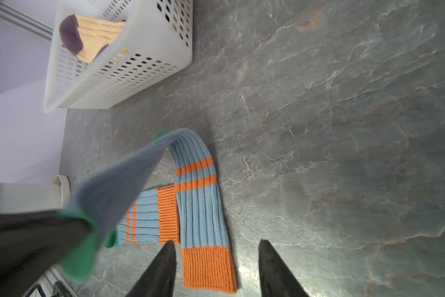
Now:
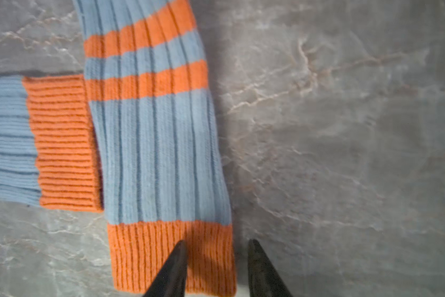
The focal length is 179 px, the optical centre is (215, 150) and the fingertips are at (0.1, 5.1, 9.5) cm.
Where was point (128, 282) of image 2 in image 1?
[188, 281]
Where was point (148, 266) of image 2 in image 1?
[197, 272]
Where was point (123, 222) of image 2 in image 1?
[187, 247]
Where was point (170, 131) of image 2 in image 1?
[203, 202]
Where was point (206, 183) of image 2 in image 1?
[216, 225]
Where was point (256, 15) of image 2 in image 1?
[227, 151]
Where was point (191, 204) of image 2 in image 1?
[212, 236]
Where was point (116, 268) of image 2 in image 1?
[184, 273]
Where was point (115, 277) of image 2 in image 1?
[184, 279]
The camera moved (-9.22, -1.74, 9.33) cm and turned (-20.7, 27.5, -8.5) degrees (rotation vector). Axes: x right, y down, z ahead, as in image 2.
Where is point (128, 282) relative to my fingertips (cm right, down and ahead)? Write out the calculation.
In image 1: (188, 281)
Lens distortion: small
With the camera's turn undone = (188, 281) rotated by (20.7, -27.5, 8.5) degrees = (83, 204)
Disparity in y = 204 - 282 = -78 px
Pixels from centre = 204 - 150 = 54 px
Depth = (focal length * move down - pixels from centre * move ahead) / disparity = (179 * (-1.74) - 54 * 9.33) / (-78) = (-311.46 - 503.82) / (-78) = -815.28 / (-78) = 10.5 cm
Right of the camera ≈ -5.1 cm
Down from the camera ≈ 7.3 cm
From the fingertips = (right, down, depth) - fingertips = (-5.1, 7.3, 10.5) - (0.1, 5.1, 9.5) = (-5.2, 2.2, 1.0) cm
Between the fingers? no
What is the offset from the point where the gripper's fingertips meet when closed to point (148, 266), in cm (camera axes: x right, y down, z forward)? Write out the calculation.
In image 1: (197, 272)
Lens distortion: small, but non-square pixels can throw off triangulation
Depth ≈ 9.6 cm
Right of the camera ≈ -3.6 cm
Down from the camera ≈ 5.8 cm
From the fingertips = (right, down, depth) - fingertips = (-3.6, 5.8, 9.6) - (0.1, 5.1, 9.5) = (-3.7, 0.7, 0.1) cm
Between the fingers? maybe
